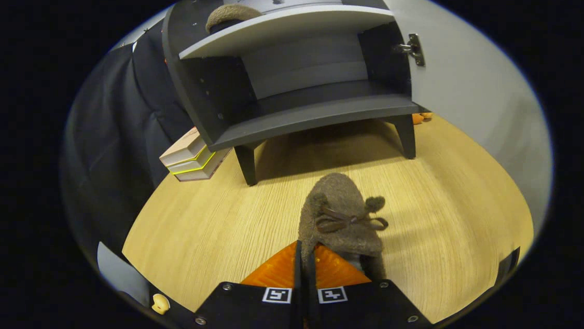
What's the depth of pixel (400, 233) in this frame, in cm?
It's roughly 15.8 cm from the lens.
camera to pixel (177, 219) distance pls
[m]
It's 0.323 m away.
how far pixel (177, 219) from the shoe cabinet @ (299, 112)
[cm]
Looks like 38.2 cm.
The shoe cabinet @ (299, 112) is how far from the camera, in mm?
Roughly 252 mm from the viewpoint.
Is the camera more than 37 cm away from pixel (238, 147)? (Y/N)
N
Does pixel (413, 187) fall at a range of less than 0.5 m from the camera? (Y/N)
Y
